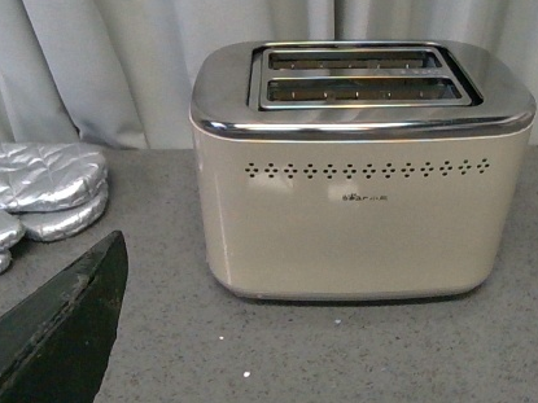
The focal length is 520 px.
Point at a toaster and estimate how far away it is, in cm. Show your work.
Position in the image: (359, 161)
Opposite edges: (197, 171), (517, 171)
Span in the image = 517 - 197 = 320 px
Real span: about 23.2 cm
Depth = focal length * real span / span in the image = 520 * 23.2 / 320 = 37.7 cm
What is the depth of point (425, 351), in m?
0.397
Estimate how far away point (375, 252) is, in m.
0.395
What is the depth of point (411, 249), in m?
0.395
